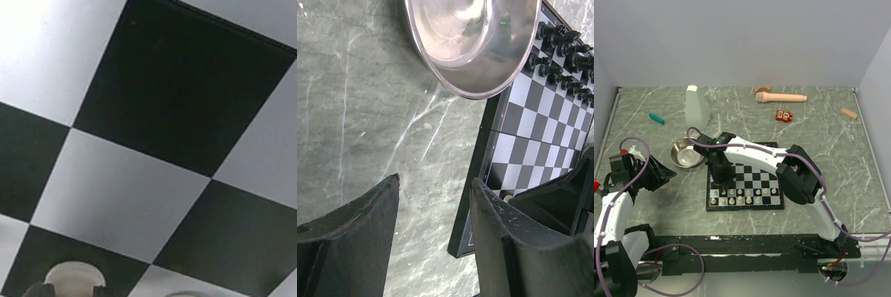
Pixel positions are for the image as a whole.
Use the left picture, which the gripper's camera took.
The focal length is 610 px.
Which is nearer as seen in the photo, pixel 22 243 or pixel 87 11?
pixel 87 11

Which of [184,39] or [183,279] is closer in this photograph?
[184,39]

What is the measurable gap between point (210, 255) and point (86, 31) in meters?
0.064

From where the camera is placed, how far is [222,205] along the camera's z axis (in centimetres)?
13.5

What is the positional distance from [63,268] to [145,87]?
0.057 metres

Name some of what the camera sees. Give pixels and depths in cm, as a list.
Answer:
- white pawn [73,280]: 14.7 cm

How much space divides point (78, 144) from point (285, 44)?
0.045 metres

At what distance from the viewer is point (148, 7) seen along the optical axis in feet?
0.350

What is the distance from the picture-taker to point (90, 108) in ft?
0.394

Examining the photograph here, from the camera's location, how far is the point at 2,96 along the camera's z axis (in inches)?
4.70

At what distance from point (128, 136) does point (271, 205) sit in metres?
0.036

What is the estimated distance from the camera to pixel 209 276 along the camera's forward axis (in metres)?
0.151

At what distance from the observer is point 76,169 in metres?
0.130

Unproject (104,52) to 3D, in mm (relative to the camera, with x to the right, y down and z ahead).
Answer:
(-8, -17, 112)

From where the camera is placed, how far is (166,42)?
11.1cm

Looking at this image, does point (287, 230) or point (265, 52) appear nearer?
point (265, 52)

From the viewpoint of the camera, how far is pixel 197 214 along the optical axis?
0.450 ft

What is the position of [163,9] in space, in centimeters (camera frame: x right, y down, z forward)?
(0.2, -2.3, 10.7)
